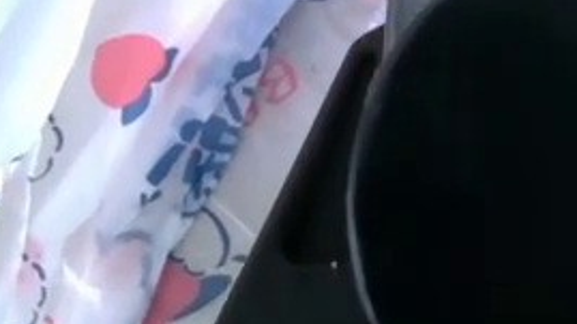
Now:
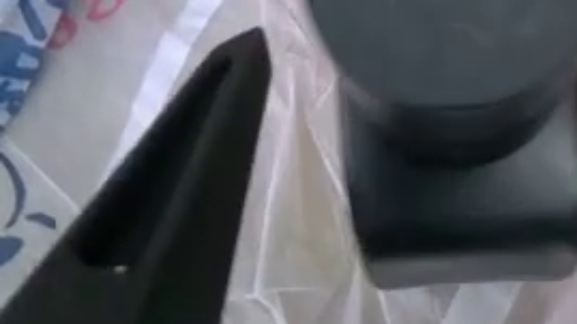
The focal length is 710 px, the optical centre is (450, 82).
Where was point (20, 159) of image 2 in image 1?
[224, 214]
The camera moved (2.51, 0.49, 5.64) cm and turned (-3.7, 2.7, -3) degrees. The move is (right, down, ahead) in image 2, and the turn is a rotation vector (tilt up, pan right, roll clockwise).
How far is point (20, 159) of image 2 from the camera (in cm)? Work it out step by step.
In image 1: (224, 214)
Lens distortion: small
Without the rotation = (224, 214) rotated by (3.7, -2.7, 3) degrees = (183, 156)
Shift in x = 183 − 20 = 163 px
Pixels from centre = 183 − 450 = -267 px
Depth = (focal length × move right − pixels from centre × move ahead) ÷ shift = (710 × 2.51 − (-267) × 5.64) ÷ 163 = (1782.1 − (-1505.88)) ÷ 163 = 3287.98 ÷ 163 = 20.2 cm
